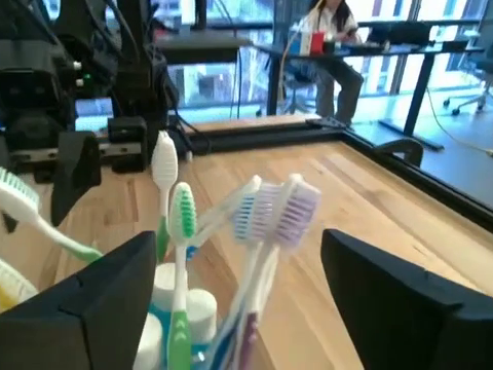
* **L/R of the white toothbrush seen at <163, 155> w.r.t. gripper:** Left
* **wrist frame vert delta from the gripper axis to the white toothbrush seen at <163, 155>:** Up 0.5 centimetres
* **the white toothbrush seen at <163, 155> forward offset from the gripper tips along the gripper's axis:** 8.7 centimetres
